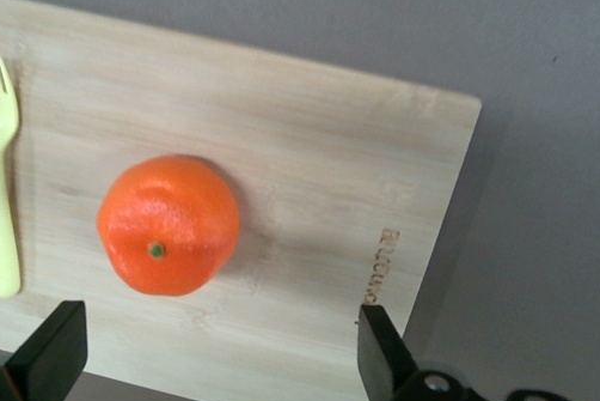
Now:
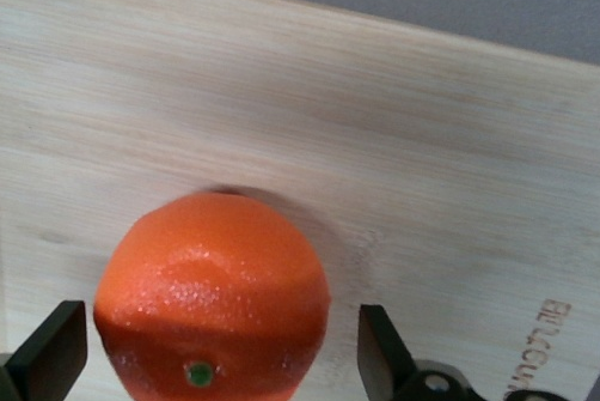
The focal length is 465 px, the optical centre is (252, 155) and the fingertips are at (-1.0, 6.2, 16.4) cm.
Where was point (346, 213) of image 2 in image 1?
[255, 172]
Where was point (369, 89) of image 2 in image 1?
[265, 93]
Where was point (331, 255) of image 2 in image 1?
[247, 200]
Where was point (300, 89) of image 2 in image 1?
[225, 93]
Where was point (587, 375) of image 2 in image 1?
[415, 280]
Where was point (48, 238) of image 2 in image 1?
[66, 191]
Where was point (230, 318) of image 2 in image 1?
[175, 219]
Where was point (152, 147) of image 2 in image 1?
[134, 130]
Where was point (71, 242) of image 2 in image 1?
[80, 194]
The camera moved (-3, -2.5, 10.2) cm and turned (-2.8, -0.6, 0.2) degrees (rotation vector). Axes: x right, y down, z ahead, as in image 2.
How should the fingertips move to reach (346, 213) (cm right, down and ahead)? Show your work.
Same point in image 1: (255, 172)
Lens distortion: small
With the camera's turn undone = (255, 172) rotated by (2.8, 0.6, -0.2) degrees = (260, 149)
Parallax in x = 260 - 346 = -86 px
Pixels from centre = 260 - 252 = 8 px
Depth = (focal length * move right - pixels from centre * move ahead) / parallax = (465 * (-3) - 8 * 10.2) / (-86) = (-1395 - 81.6) / (-86) = -1476.6 / (-86) = 17.2 cm
Right of the camera = (x - centre x) * depth / focal length = (346 - 252) * 17.2 / 465 = 3.5 cm
Down from the camera = (y - centre y) * depth / focal length = (213 - 155) * 17.2 / 465 = 2.1 cm
From the fingertips = (right, down, depth) - fingertips = (3.5, 2.1, 17.2) - (-1.0, 6.2, 16.4) = (4.5, -4.1, 0.8) cm
Between the fingers? no
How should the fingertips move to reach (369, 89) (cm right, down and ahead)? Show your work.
Same point in image 1: (265, 93)
Lens distortion: small
With the camera's turn undone = (265, 93) rotated by (2.8, 0.6, -0.2) degrees = (270, 70)
Parallax in x = 270 - 369 = -99 px
Pixels from centre = 270 - 252 = 18 px
Depth = (focal length * move right - pixels from centre * move ahead) / parallax = (465 * (-3) - 18 * 10.2) / (-99) = (-1395 - 183.6) / (-99) = -1578.6 / (-99) = 15.9 cm
Right of the camera = (x - centre x) * depth / focal length = (369 - 252) * 15.9 / 465 = 4.0 cm
Down from the camera = (y - centre y) * depth / focal length = (89 - 155) * 15.9 / 465 = -2.3 cm
From the fingertips = (right, down, depth) - fingertips = (4.0, -2.3, 15.9) - (-1.0, 6.2, 16.4) = (5.0, -8.5, -0.5) cm
Between the fingers? no
